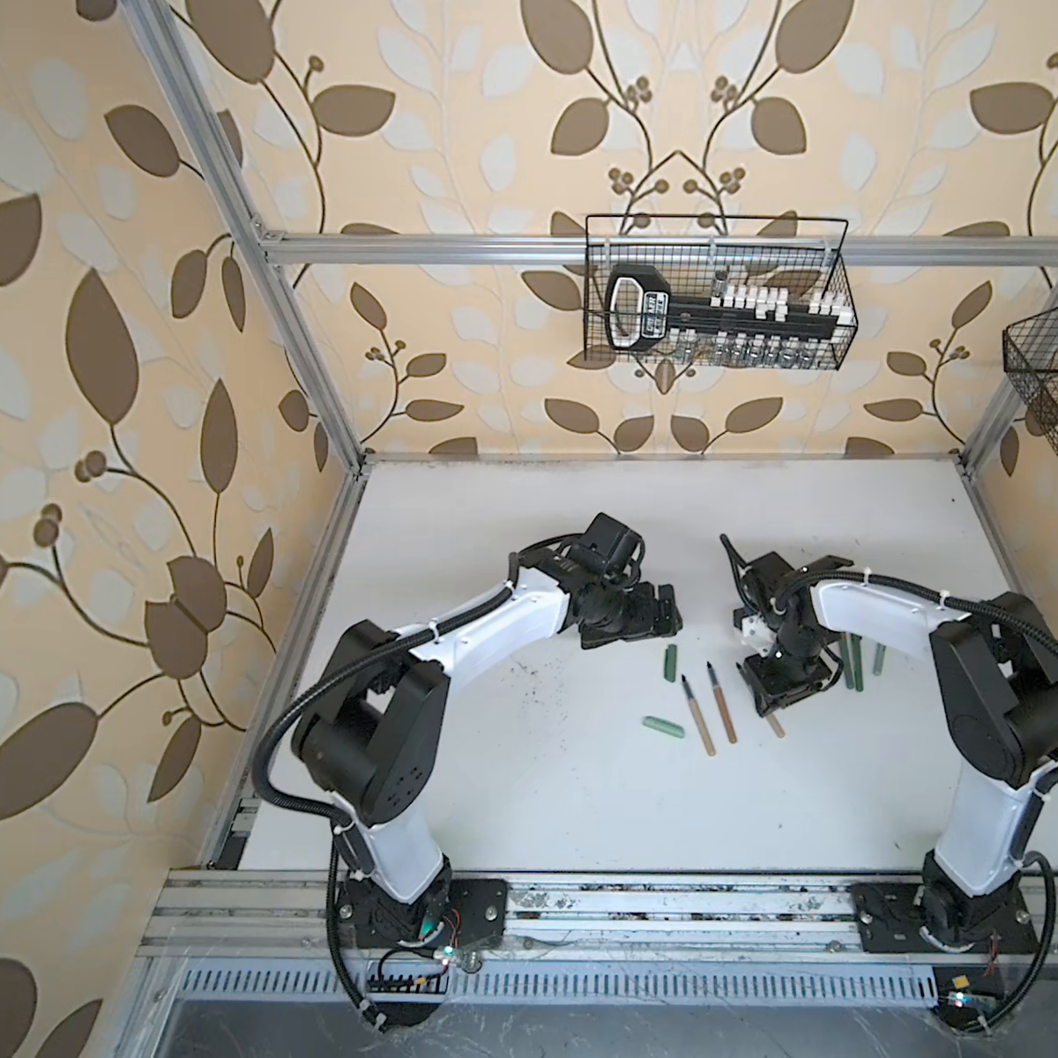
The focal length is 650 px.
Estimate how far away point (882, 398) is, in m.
1.171
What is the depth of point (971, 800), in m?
0.583
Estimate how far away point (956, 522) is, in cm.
114.7
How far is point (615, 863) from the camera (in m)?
0.793
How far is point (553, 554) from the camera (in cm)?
68.7
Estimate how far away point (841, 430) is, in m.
1.220
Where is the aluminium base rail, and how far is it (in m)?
(208, 920), 0.765 m
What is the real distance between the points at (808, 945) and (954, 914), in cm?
17.4
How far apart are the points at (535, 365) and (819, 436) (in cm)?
54.9
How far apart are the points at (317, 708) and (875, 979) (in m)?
0.660
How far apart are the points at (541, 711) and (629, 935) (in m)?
0.301
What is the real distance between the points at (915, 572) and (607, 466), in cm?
57.0
